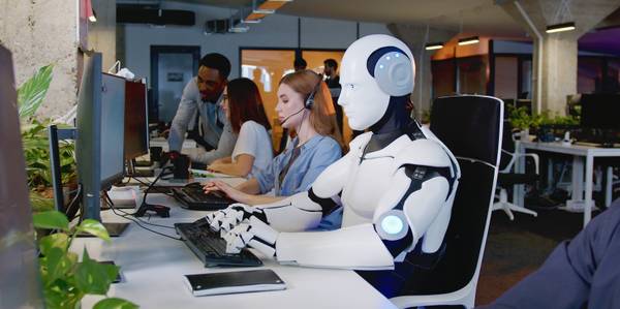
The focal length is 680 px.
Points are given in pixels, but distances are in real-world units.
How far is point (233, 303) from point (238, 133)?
10.2 feet

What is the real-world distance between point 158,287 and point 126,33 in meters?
13.9

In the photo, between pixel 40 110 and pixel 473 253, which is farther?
pixel 40 110

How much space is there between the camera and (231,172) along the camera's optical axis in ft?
12.9

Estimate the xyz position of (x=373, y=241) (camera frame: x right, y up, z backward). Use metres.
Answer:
(0.16, -0.22, -1.71)

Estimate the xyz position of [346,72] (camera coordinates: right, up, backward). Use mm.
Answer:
(107, 239, -1996)

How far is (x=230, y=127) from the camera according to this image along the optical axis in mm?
4566

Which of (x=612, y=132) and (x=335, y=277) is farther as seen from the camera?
(x=612, y=132)

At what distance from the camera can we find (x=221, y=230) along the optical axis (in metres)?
1.89

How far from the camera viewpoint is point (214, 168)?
421 cm

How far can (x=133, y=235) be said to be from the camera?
6.88 feet

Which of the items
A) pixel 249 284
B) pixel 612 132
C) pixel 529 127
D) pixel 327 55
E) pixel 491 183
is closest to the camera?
pixel 249 284

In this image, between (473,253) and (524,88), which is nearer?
(473,253)

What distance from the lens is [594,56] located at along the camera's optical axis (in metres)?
19.8

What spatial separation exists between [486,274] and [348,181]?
2.92 m

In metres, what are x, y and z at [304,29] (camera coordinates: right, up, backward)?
(-0.13, 2.84, -15.50)

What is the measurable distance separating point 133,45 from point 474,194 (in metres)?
13.4

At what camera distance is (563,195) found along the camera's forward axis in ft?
28.0

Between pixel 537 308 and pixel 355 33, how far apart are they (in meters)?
14.9

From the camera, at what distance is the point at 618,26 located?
14.9 metres

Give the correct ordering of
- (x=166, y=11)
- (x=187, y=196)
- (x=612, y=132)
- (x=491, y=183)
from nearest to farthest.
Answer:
(x=491, y=183), (x=187, y=196), (x=612, y=132), (x=166, y=11)

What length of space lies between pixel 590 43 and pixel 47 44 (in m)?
18.0

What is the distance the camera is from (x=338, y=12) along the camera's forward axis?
14.3m
